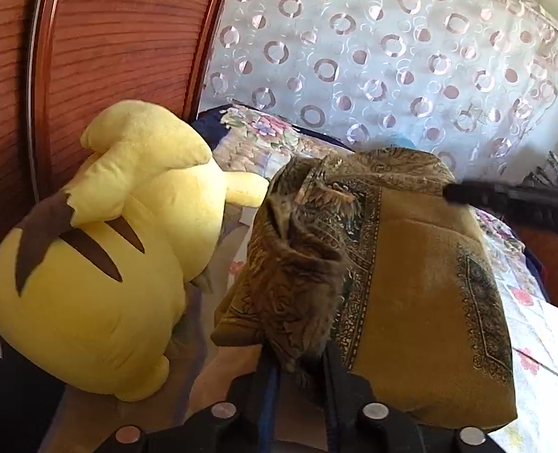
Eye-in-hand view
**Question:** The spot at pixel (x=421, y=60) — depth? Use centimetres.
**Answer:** 155 centimetres

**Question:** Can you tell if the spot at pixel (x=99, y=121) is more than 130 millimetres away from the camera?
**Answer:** yes

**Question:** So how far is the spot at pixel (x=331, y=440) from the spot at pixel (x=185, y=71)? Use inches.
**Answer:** 41 inches

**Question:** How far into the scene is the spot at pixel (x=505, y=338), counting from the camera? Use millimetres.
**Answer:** 131 millimetres

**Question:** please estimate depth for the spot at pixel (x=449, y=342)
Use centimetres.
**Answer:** 13 centimetres

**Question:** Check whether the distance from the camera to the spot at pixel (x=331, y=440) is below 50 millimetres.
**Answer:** no

